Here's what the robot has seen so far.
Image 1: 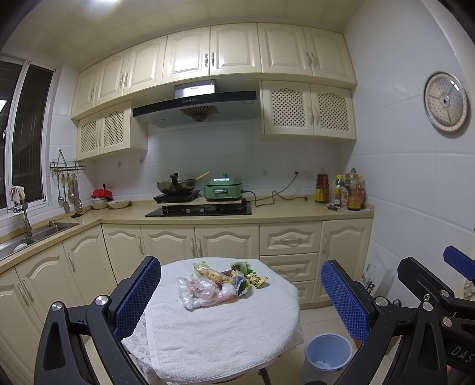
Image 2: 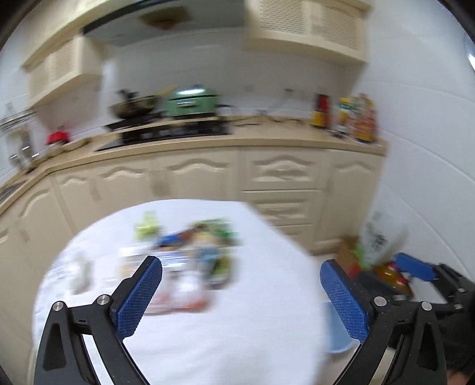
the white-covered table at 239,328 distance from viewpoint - 0.2 m
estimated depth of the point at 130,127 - 0.8 m
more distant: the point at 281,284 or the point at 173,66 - the point at 173,66
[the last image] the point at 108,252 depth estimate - 0.3 m
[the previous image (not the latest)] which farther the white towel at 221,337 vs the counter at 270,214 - the counter
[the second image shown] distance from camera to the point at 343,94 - 1.1 m
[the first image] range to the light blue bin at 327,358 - 0.7 m
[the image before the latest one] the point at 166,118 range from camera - 1.4 m
